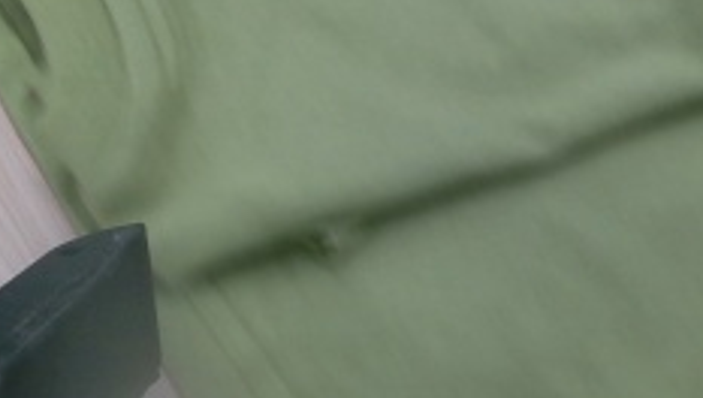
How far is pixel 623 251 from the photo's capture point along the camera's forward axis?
15.9 centimetres

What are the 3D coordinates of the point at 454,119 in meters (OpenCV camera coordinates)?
(0.028, -0.022, 0.179)

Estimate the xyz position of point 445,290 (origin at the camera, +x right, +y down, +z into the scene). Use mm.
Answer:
(22, 22, 153)

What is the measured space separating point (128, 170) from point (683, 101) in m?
0.15

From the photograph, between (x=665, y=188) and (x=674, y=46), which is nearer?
(x=665, y=188)

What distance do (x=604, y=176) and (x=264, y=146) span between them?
0.299 feet

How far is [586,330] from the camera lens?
0.15 m

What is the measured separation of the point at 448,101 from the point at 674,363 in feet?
0.29

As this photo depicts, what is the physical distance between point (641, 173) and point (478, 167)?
0.04m

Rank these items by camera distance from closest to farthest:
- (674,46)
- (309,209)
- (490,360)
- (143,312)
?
(143,312), (490,360), (309,209), (674,46)

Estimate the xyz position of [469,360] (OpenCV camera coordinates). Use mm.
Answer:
(26, 36, 144)

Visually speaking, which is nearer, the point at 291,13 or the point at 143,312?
the point at 143,312

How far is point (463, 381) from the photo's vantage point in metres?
0.14

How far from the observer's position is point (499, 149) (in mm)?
174

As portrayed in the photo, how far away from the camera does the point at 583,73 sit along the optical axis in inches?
7.41

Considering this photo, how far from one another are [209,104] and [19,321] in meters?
0.12

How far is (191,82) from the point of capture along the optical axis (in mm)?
188

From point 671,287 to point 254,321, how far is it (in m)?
0.10

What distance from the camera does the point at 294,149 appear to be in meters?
0.17

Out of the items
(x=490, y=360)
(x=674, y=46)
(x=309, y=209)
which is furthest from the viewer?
(x=674, y=46)

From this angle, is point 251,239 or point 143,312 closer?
point 143,312

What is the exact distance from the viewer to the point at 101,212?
16.7 cm

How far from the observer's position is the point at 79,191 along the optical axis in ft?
0.56
